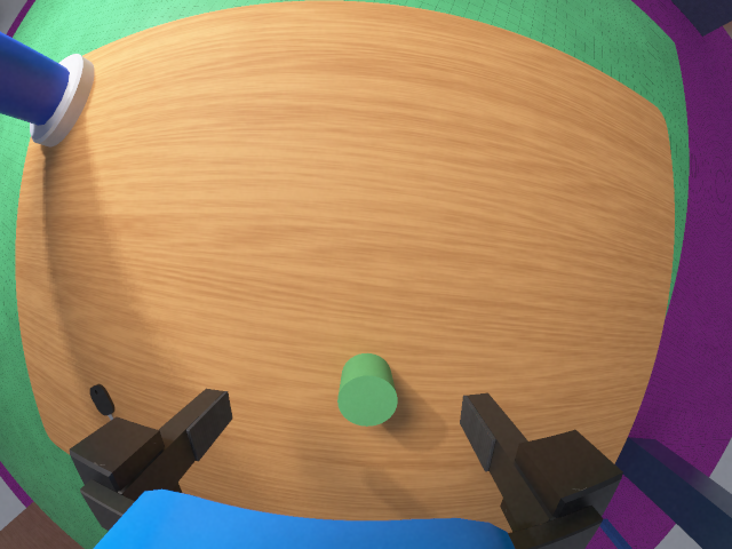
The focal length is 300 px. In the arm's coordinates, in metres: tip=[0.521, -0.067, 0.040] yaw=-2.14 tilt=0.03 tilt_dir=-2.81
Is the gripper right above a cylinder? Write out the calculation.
Cylinder: pixel (367, 390)
Going straight down, the gripper lands at: (348, 357)
Gap right in the picture ≈ 0.010 m
Gap up in the picture ≈ -0.006 m
Picture right, in the arm's axes = (cos(yaw), sin(yaw)) = (cos(-2.14), sin(-2.14)) = (-0.539, -0.842)
Picture up, in the arm's axes = (-sin(yaw), cos(yaw)) = (0.842, -0.539)
Move = gap right × picture right + gap up × picture up = 0.010 × (-0.539, -0.842) + (-0.006) × (0.842, -0.539) = (-0.010, -0.005) m
Target = tip + move = (0.521, -0.067) + (-0.010, -0.005) = (0.511, -0.072) m
Distance to move = √((-0.010)² + (-0.005)²) = 0.011 m
Lined up (within 0.02 m)? 0.011 < 0.02, so yes
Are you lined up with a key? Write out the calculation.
Key: pixel (102, 400)
Going straight down, the gripper lands at: (348, 357)
Gap right in the picture ≈ -0.210 m
Gap up in the picture ≈ -0.056 m
Picture right, in the arm's axes = (cos(yaw), sin(yaw)) = (cos(-2.14), sin(-2.14)) = (-0.539, -0.842)
Picture up, in the arm's axes = (-sin(yaw), cos(yaw)) = (0.842, -0.539)
Move = gap right × picture right + gap up × picture up = -0.210 × (-0.539, -0.842) + (-0.056) × (0.842, -0.539) = (0.066, 0.207) m
Target = tip + move = (0.521, -0.067) + (0.066, 0.207) = (0.587, 0.140) m
Distance to move = √(0.066² + 0.207²) = 0.217 m
Lined up (within 0.02 m)? 0.217 ≥ 0.02, so no
